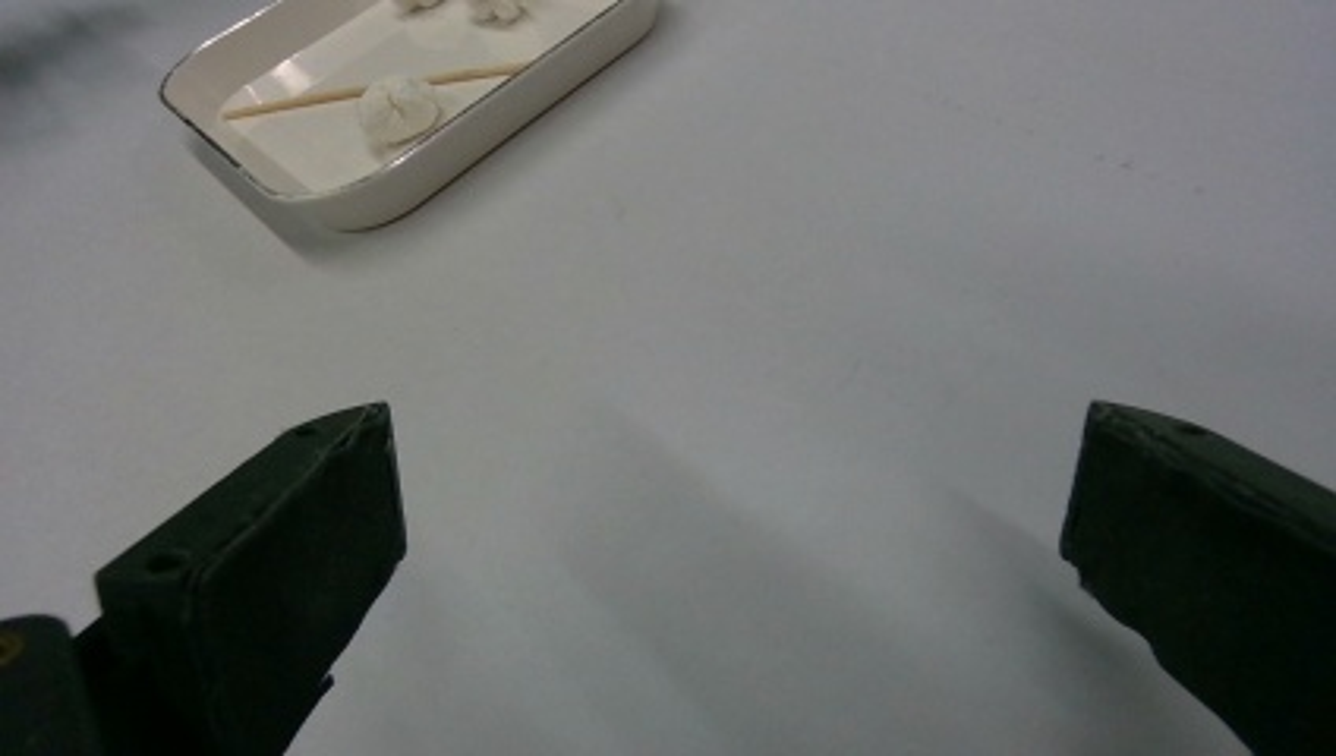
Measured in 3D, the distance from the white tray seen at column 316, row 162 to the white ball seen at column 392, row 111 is 3.7 centimeters.
